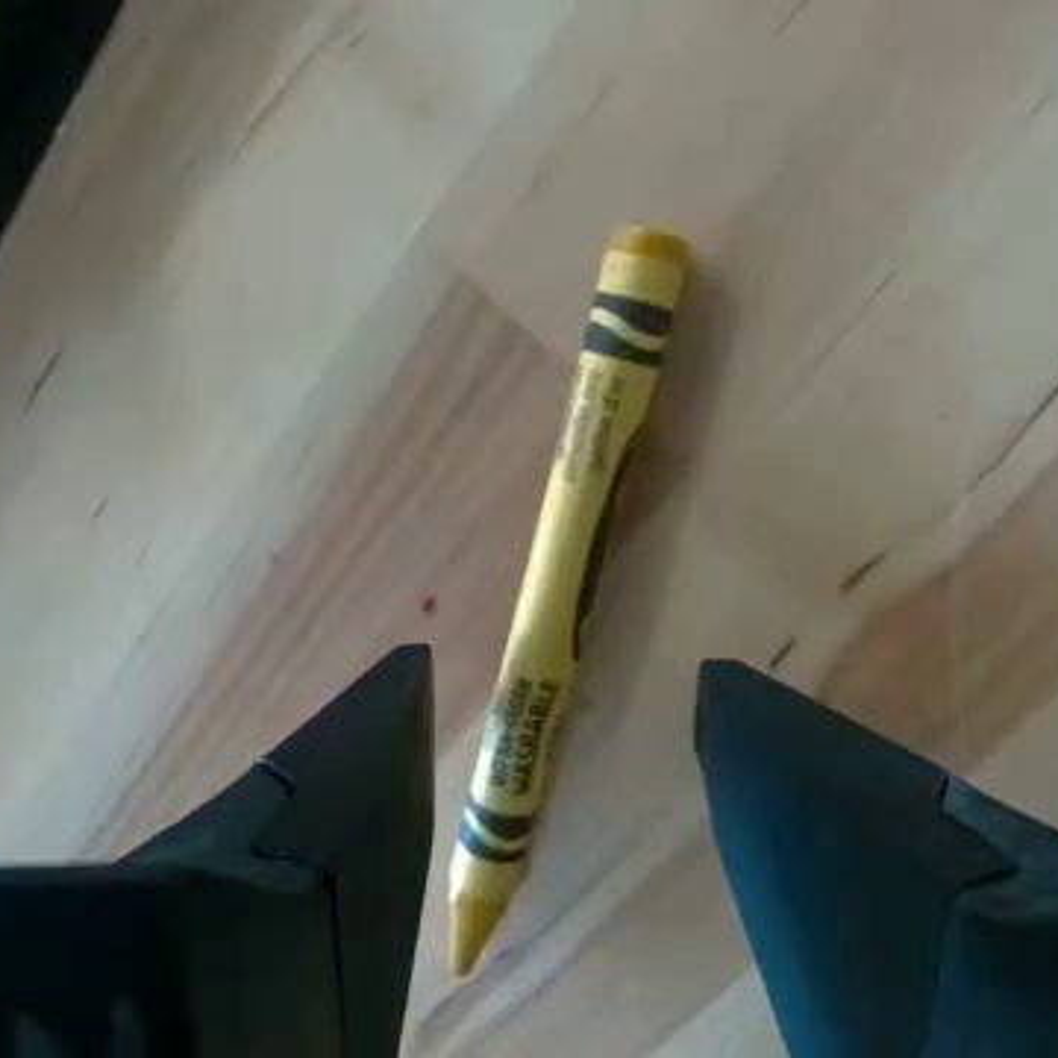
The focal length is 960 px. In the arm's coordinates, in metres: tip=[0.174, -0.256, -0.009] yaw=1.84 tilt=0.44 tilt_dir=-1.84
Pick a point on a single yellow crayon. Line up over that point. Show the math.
Single yellow crayon: at (556, 559)
Spot straight below the gripper: (601, 684)
Offset right in the image ≈ -0.004 m
Offset up in the image ≈ 0.016 m
Image right, in the arm's axes = (cos(yaw), sin(yaw)) = (cos(1.84), sin(1.84)) = (-0.266, 0.964)
Image up, in the arm's axes = (-sin(yaw), cos(yaw)) = (-0.964, -0.266)
Move = offset right × image right + offset up × image up = -0.004 × (-0.266, 0.964) + 0.016 × (-0.964, -0.266) = (-0.014, -0.008) m
New position = tip + move = (0.174, -0.256) + (-0.014, -0.008) = (0.160, -0.264) m
Distance to move = √((-0.014)² + (-0.008)²) = 0.016 m
Lined up before the move (within 0.02 m)? 0.016 < 0.02, so yes
